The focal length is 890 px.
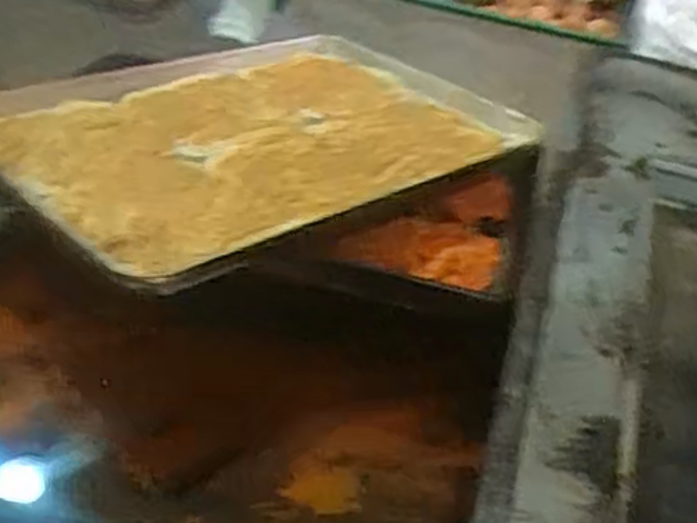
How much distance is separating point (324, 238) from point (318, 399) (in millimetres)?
163

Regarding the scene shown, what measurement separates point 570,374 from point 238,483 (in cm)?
31.7

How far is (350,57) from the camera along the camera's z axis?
1240 millimetres

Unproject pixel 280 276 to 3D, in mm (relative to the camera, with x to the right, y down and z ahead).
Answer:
(-68, 14, 886)

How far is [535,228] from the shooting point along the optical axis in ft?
2.90

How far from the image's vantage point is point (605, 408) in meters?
0.61

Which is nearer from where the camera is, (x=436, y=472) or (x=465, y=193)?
(x=436, y=472)

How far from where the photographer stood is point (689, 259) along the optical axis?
2.645 feet

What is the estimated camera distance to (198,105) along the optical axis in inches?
40.20

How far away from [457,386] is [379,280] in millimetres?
126

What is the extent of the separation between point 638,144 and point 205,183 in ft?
1.39

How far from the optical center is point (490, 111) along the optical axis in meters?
1.16

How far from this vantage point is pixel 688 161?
33.66 inches

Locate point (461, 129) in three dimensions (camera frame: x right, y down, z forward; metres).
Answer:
(0.138, -0.162, 1.098)

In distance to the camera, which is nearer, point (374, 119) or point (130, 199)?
point (130, 199)

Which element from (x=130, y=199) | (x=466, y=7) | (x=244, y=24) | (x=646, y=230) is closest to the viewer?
(x=646, y=230)

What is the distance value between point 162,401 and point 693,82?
24.86 inches

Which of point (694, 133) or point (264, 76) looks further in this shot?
point (264, 76)

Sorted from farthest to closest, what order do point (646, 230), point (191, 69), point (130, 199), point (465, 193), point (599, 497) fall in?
1. point (191, 69)
2. point (465, 193)
3. point (130, 199)
4. point (646, 230)
5. point (599, 497)

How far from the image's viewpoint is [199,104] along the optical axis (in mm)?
1023

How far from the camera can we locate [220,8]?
2525 mm

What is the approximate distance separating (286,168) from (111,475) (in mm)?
374

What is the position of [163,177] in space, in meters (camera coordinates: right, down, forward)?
(-0.187, -0.085, 0.892)
